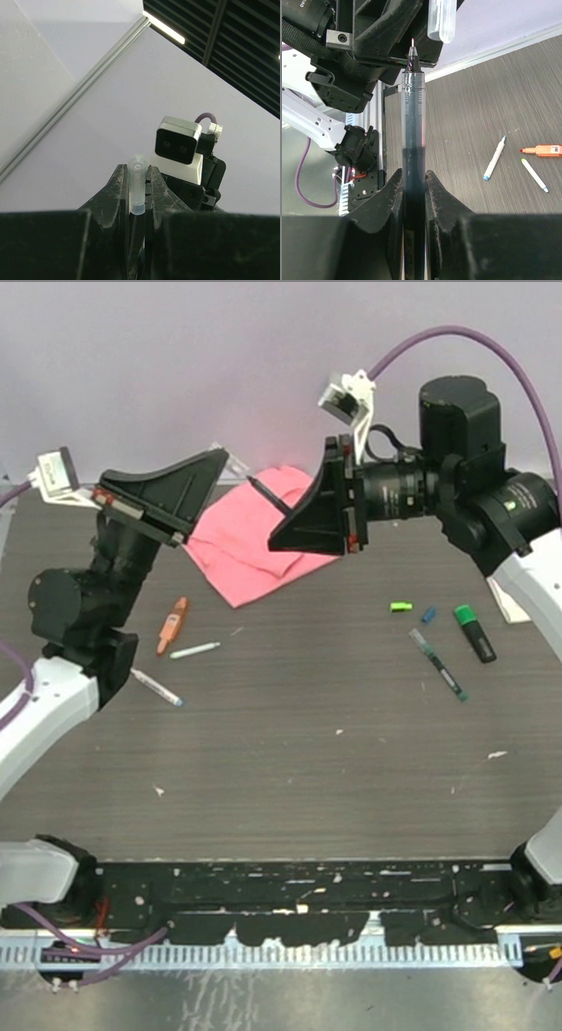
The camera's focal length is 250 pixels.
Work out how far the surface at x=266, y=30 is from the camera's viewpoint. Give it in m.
2.18 m
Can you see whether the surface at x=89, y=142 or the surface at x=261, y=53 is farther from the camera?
The surface at x=261, y=53
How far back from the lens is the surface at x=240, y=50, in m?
2.57 m
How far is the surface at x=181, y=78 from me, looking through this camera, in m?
0.90 m
